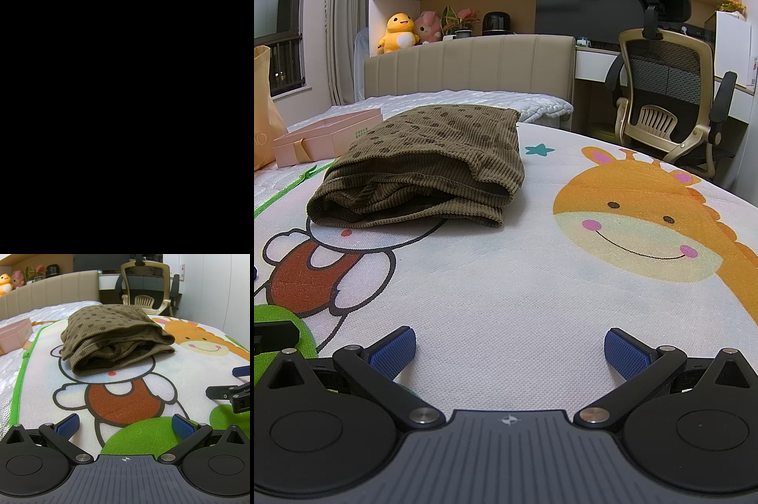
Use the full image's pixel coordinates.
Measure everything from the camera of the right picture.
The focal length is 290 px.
<question>How far off is the mat at (x=526, y=291) from the point at (x=352, y=169)?</question>
<answer>194 mm</answer>
<question>How far off is the point at (x=693, y=258) from the point at (x=593, y=180)?</question>
<answer>158 mm</answer>
<question>How far off is the point at (x=459, y=285) from the point at (x=474, y=32)?</question>
<answer>2003 mm</answer>
<question>How far off is the point at (x=402, y=155) from the point at (x=612, y=59)?</question>
<answer>1321 mm</answer>
